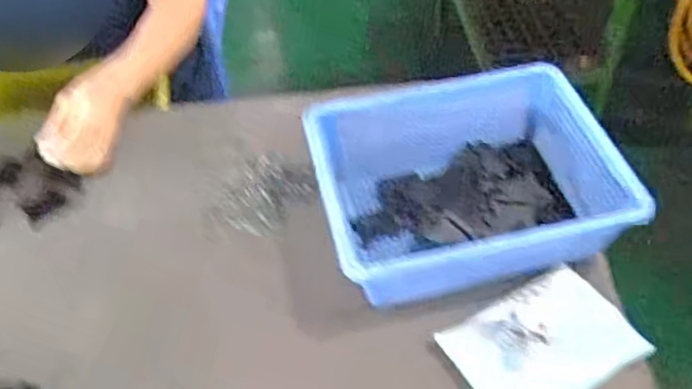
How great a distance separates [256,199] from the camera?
81.1 centimetres

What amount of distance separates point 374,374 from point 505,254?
173 mm

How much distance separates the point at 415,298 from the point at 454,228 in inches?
3.99

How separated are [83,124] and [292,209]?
10.03 inches

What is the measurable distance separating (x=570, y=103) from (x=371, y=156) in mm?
232

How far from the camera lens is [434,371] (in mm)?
654

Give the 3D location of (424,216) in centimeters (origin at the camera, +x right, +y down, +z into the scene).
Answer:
(8.8, 2.5, 75.4)

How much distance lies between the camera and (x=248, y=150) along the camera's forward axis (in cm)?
86.1

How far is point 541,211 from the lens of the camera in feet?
2.441

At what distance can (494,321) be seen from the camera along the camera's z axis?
2.143ft

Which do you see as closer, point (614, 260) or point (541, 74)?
point (614, 260)

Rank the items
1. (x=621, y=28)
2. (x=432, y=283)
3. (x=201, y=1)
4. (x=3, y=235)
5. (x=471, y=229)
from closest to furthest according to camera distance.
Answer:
(x=432, y=283) < (x=471, y=229) < (x=3, y=235) < (x=201, y=1) < (x=621, y=28)

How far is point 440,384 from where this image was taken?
64.7 cm

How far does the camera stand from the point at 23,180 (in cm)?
87.5

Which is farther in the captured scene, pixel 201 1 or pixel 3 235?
pixel 201 1

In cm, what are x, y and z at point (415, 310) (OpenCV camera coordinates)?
(7.1, 11.9, 68.5)

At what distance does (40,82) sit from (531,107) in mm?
819

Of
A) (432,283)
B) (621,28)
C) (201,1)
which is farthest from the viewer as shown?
(621,28)

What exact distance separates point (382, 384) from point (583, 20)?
3.895ft

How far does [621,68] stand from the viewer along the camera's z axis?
1.601 m

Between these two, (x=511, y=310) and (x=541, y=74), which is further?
(x=541, y=74)

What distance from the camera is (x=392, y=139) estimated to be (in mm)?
800

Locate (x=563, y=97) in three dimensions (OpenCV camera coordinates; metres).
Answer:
(0.244, -0.109, 0.752)
